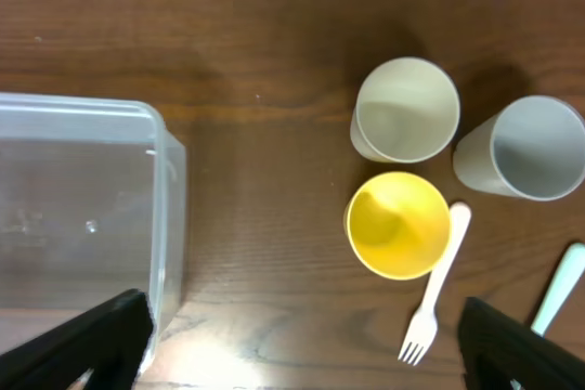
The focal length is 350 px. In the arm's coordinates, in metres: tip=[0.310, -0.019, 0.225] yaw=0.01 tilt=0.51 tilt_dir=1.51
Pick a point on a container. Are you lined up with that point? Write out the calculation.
Container: pixel (72, 161)
Where the gripper would land: (290, 250)
Offset right in the picture ≈ -0.205 m
Offset up in the picture ≈ 0.080 m
Picture right, in the arm's axes = (cos(yaw), sin(yaw)) = (cos(0.01), sin(0.01)) = (1.000, 0.010)
Picture up, in the arm's axes = (-sin(yaw), cos(yaw)) = (-0.010, 1.000)
Move = offset right * picture right + offset up * picture up = -0.205 * (1.000, 0.010) + 0.080 * (-0.010, 1.000) = (-0.206, 0.078) m
Target = tip + move = (0.310, -0.019) + (-0.206, 0.078) = (0.104, 0.059) m
Length of the move = sqrt((-0.206)^2 + 0.078^2) = 0.220 m
Lined up (within 0.02 m)? 0.220 >= 0.02, so no
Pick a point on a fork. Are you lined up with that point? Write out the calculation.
Fork: pixel (421, 332)
Where the gripper would land: (290, 250)
Offset right in the picture ≈ 0.122 m
Offset up in the picture ≈ -0.074 m
Picture right, in the arm's axes = (cos(yaw), sin(yaw)) = (cos(0.01), sin(0.01)) = (1.000, 0.010)
Picture up, in the arm's axes = (-sin(yaw), cos(yaw)) = (-0.010, 1.000)
Move = offset right * picture right + offset up * picture up = 0.122 * (1.000, 0.010) + (-0.074) * (-0.010, 1.000) = (0.123, -0.073) m
Target = tip + move = (0.310, -0.019) + (0.123, -0.073) = (0.433, -0.092) m
Length of the move = sqrt(0.123^2 + (-0.073)^2) = 0.143 m
Lined up (within 0.02 m)? 0.143 >= 0.02, so no
